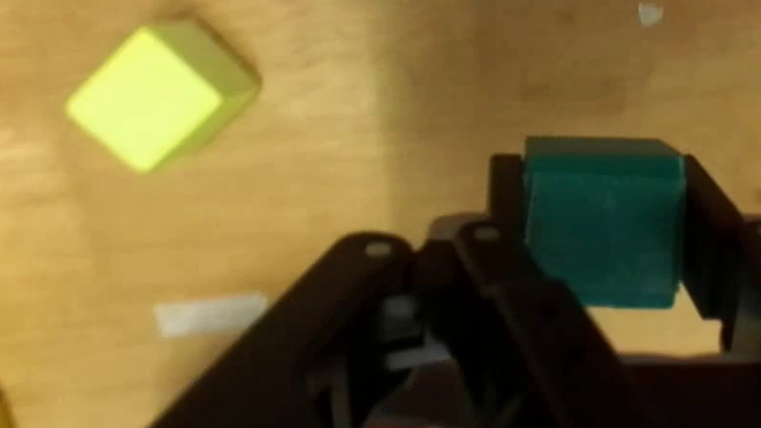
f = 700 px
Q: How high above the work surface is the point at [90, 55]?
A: 0 centimetres.
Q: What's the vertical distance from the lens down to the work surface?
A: 21 centimetres.
